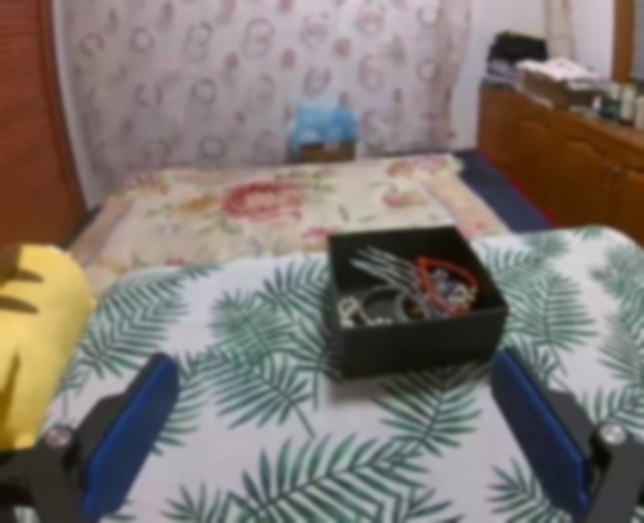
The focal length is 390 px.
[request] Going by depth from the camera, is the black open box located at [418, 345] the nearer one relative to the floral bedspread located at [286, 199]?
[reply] yes
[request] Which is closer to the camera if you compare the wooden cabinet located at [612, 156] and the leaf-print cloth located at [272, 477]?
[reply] The leaf-print cloth is nearer.
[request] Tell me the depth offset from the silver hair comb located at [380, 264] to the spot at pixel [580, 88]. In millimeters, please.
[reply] 989 mm more distance.
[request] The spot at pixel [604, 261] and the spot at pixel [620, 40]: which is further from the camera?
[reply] Looks like the spot at pixel [620, 40].
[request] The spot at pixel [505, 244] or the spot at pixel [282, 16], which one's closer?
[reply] Looks like the spot at pixel [505, 244].
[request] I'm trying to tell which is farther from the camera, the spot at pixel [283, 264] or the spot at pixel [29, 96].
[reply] The spot at pixel [29, 96] is further away.
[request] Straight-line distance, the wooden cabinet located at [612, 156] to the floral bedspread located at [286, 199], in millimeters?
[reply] Estimated: 1283 mm.
